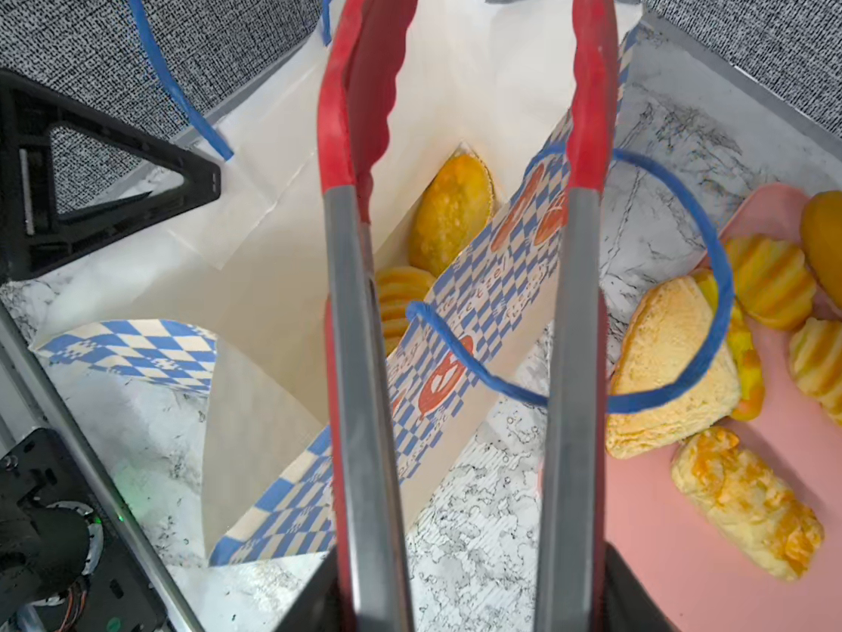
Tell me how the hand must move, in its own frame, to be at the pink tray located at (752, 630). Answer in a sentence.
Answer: The gripper-frame move from the fingertips to the pink tray located at (752, 630) is 8.5 inches to the right, 12.2 inches down and 6.7 inches forward.
